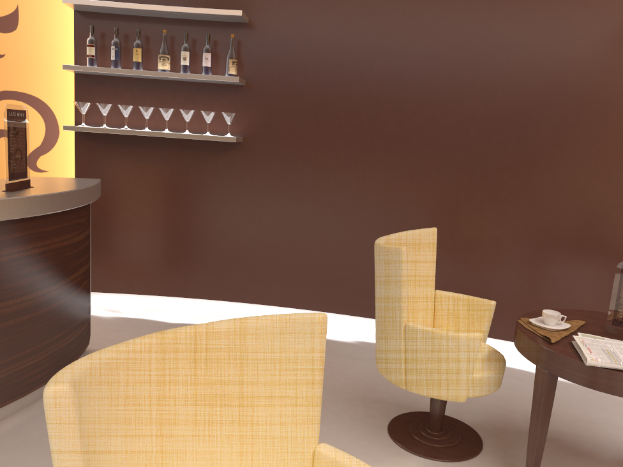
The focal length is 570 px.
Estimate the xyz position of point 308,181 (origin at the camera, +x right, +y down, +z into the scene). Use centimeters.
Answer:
(-2, -40, 431)

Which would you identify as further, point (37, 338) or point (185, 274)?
point (185, 274)

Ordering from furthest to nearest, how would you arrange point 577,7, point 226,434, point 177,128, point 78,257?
point 177,128 > point 577,7 > point 78,257 > point 226,434

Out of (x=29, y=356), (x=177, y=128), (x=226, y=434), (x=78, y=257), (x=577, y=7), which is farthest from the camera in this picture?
(x=177, y=128)

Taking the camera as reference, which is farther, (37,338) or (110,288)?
(110,288)

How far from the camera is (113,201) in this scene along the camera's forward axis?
14.5ft

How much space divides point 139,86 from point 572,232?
10.8ft

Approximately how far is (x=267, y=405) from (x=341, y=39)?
3.23m

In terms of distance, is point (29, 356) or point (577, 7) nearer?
point (29, 356)

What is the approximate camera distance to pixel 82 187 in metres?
3.06

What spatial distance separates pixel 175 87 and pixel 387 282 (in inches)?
101

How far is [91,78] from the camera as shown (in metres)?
4.24

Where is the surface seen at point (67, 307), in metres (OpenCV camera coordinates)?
(-1.34, 0.40, 3.09)

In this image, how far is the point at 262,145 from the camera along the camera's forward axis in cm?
432

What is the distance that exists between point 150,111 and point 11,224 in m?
1.78

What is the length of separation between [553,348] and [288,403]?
135 cm

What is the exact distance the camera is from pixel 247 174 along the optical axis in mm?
4363

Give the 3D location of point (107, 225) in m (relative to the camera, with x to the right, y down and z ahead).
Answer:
(-1.61, -0.06, 4.45)

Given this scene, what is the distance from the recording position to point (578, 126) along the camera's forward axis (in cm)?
374

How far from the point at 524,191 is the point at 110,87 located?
3112 millimetres

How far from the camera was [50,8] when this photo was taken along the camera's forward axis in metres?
4.78

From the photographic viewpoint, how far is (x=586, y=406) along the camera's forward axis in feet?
11.0

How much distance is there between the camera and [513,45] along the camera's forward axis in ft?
12.5
